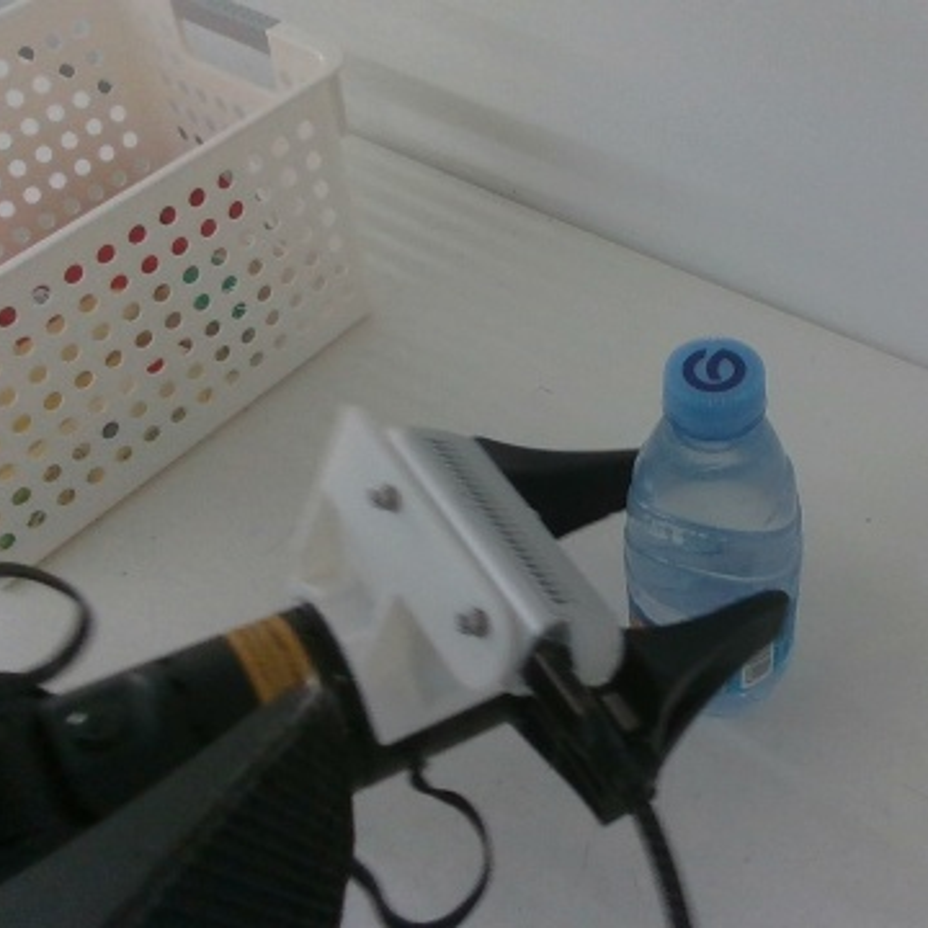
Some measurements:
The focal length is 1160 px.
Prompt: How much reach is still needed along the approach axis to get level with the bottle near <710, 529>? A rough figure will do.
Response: 24 centimetres.

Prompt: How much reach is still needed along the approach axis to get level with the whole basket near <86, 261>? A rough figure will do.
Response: 36 centimetres.

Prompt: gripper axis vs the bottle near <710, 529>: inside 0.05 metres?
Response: Nope.

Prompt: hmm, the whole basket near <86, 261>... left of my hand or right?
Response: left

